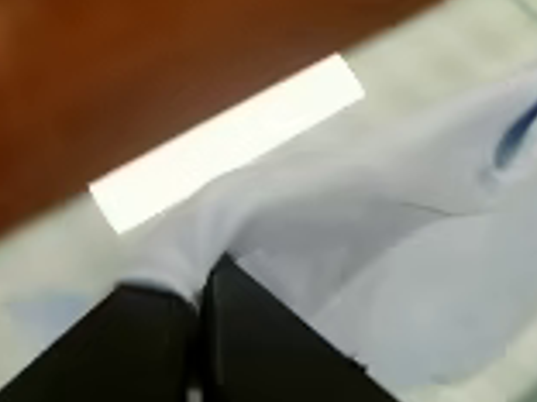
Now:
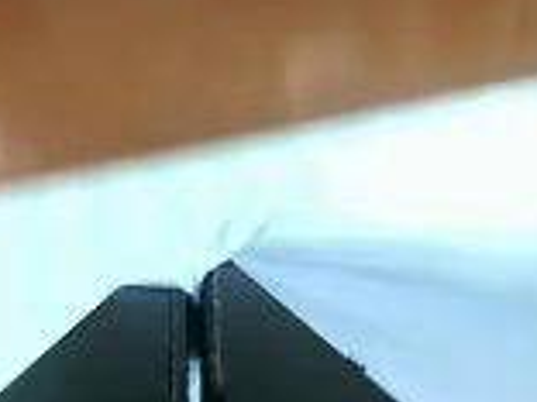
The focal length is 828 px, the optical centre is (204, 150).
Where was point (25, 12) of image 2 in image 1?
out of view
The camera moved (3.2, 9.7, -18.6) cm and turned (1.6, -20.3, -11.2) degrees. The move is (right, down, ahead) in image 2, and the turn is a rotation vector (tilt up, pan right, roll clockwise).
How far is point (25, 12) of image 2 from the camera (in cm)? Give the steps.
Match in image 1: out of view, so can't triangulate
Depth by eye ~ 118.9 cm
